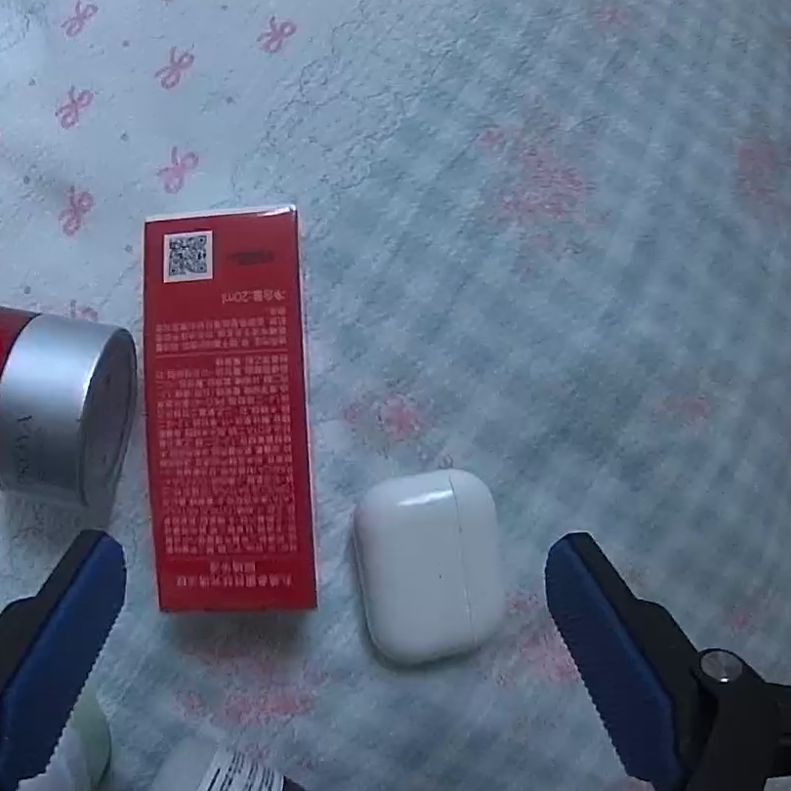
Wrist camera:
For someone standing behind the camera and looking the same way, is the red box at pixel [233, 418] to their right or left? left
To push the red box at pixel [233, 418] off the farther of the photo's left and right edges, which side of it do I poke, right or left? left
